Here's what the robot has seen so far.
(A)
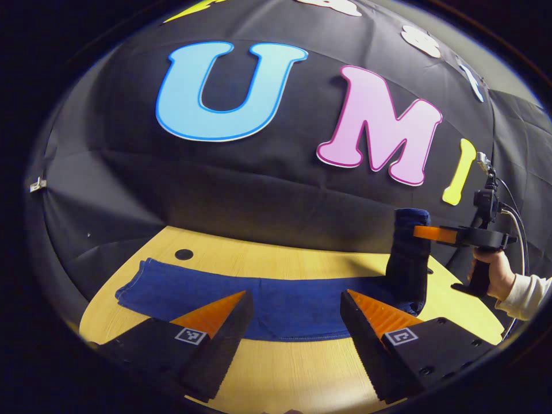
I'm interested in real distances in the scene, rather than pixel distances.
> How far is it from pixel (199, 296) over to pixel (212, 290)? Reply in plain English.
Somewhere around 3.7cm.
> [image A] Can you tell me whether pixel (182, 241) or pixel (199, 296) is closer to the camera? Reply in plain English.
Pixel (199, 296) is closer to the camera.
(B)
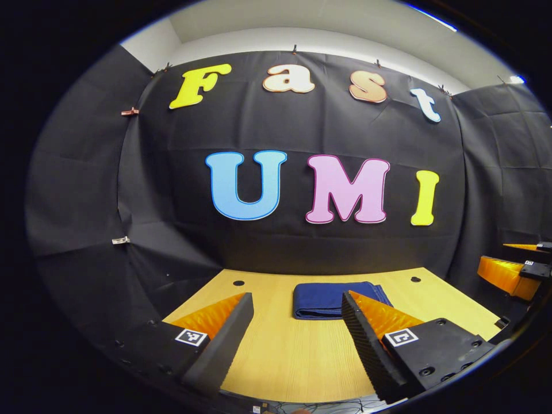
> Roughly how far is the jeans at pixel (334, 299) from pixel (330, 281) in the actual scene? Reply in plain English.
It comes to 21.0cm.
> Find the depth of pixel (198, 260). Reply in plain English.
Somewhere near 85.7cm.
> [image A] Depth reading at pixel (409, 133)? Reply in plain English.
37.2cm.
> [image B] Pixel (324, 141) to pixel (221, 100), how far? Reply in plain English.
It's about 51.7cm.
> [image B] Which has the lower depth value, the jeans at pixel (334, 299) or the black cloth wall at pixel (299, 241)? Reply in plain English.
The jeans are the nearer one.
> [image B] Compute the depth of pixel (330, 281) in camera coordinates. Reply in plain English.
I'd estimate 78.5cm.
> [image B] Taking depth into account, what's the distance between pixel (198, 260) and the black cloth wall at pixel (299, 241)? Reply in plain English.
Best guess: 53.0cm.
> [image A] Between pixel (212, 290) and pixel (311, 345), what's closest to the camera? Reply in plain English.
Pixel (311, 345) is the nearer one.
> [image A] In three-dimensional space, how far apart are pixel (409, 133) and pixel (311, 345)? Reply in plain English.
I'd say 62.5cm.
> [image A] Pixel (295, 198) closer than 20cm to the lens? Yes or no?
No
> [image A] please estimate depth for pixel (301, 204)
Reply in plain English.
The camera is 48.2cm from pixel (301, 204).
